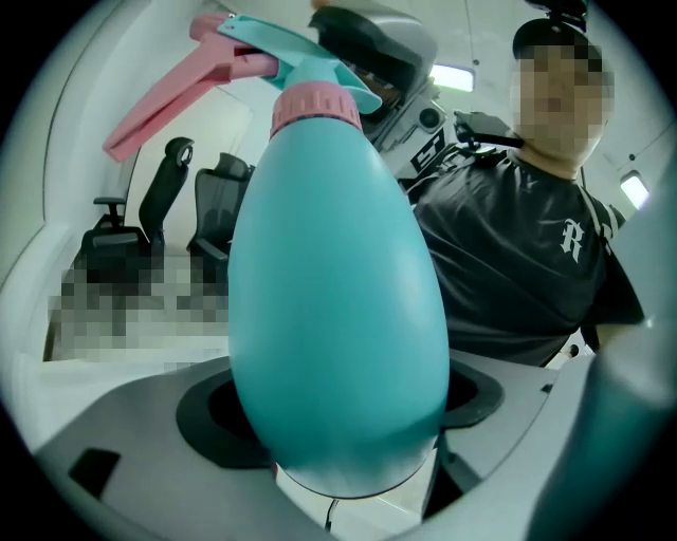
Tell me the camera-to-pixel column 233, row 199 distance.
112 cm.
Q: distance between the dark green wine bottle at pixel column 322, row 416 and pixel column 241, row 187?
I don't see a dark green wine bottle.
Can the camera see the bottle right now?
Yes.
